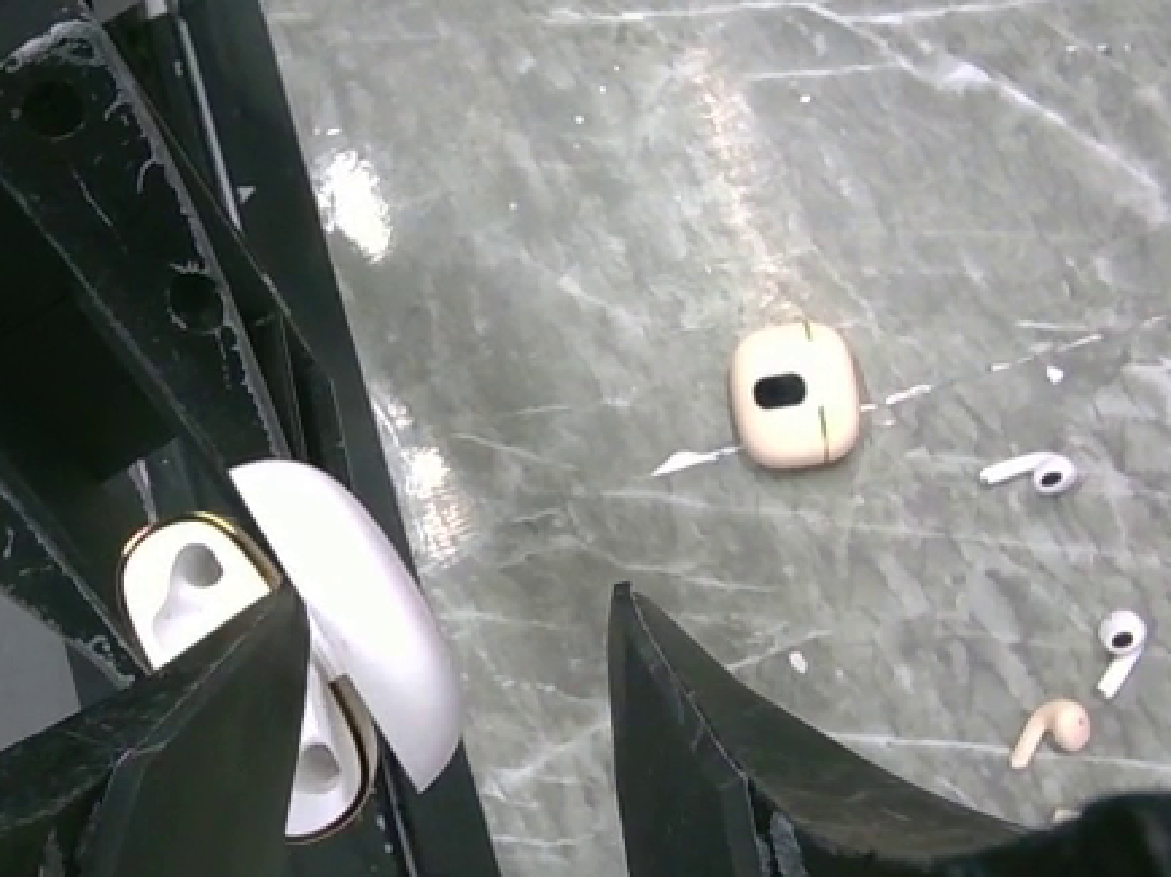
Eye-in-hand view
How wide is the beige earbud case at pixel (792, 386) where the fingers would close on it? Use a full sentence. A grasp on the beige earbud case at pixel (792, 386) requires a jaw opening of about 4.5 cm.
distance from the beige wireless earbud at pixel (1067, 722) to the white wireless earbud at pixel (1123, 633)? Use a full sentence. The 3D distance between the beige wireless earbud at pixel (1067, 722) and the white wireless earbud at pixel (1123, 633) comes to 3.8 cm.
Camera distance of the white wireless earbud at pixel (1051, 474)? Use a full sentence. Seen from the camera, the white wireless earbud at pixel (1051, 474) lies at a depth of 38.1 cm.
